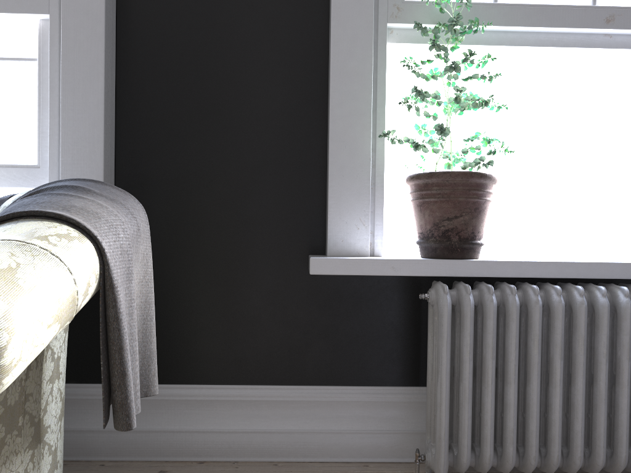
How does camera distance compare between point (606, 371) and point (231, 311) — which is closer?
point (606, 371)

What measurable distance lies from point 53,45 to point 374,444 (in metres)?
2.18

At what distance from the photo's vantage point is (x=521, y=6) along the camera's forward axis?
2326 millimetres

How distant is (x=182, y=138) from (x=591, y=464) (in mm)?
2143

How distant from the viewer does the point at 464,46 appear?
2.39 metres

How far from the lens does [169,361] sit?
2.42 metres

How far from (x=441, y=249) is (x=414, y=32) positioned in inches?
37.8

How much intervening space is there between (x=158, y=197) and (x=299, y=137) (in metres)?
0.68

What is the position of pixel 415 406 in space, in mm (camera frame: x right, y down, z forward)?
(446, 708, 2434)

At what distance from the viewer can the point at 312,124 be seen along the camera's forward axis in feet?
7.94

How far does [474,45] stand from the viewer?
2.38 metres

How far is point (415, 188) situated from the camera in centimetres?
222

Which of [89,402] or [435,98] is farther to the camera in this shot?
[89,402]

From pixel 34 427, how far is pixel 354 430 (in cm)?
148

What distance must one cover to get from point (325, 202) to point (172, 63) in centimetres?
90

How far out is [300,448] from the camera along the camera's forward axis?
2403 mm

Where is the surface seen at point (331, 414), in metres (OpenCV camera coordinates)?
(0.07, 0.74, 2.43)

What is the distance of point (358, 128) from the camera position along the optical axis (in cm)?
229

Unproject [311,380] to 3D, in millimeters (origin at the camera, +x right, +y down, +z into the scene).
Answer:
(-18, 594, 2443)

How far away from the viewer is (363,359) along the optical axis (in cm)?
245

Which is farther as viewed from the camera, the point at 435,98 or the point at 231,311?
the point at 231,311
